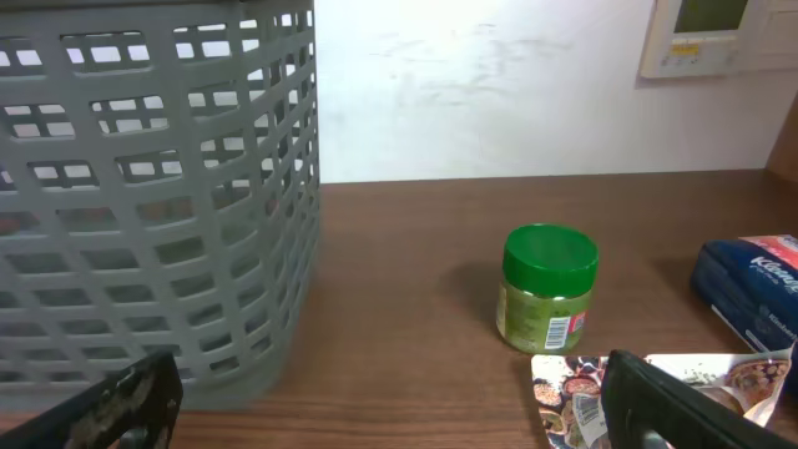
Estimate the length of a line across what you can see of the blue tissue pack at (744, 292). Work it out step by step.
True size ≈ 8.4 cm
Edges: (744, 238), (744, 339)
Size in pixels = 339 − 238 = 101 px
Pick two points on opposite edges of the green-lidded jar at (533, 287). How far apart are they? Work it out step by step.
True size ≈ 5.8 cm
Edges: (503, 283), (588, 295)
Size in pixels = √((588 − 503)² + (295 − 283)²) = 86 px
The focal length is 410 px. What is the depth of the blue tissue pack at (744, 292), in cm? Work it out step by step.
Depth = focal length × true size ÷ size in pixels = 410 × 8.4 ÷ 101 = 34.1 cm
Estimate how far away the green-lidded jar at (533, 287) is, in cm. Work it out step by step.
Depth = focal length × true size ÷ size in pixels = 410 × 5.8 ÷ 86 = 27.7 cm
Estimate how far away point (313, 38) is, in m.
0.321
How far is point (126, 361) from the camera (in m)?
0.238
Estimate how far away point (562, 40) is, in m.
0.523
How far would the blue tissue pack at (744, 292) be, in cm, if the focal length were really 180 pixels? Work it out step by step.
Depth = focal length × true size ÷ size in pixels = 180 × 8.4 ÷ 101 = 15.0 cm
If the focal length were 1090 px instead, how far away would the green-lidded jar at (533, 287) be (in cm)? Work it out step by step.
Depth = focal length × true size ÷ size in pixels = 1090 × 5.8 ÷ 86 = 73.5 cm
